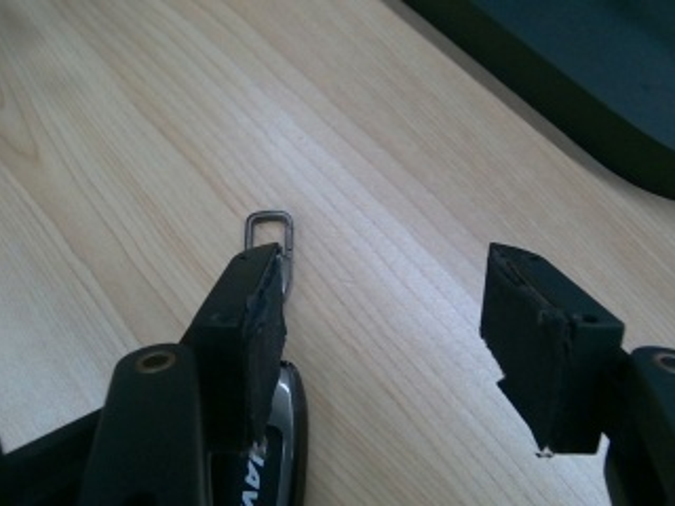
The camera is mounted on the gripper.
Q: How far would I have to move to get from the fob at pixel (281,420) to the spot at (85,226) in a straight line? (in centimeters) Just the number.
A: 13.0
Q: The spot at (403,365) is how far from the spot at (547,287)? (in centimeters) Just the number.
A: 11.6
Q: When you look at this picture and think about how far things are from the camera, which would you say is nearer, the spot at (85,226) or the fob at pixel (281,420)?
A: fob at pixel (281,420)
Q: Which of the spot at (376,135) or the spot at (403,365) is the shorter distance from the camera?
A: spot at (403,365)
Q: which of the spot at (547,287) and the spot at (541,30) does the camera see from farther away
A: spot at (541,30)
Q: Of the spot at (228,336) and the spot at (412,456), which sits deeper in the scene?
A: spot at (412,456)
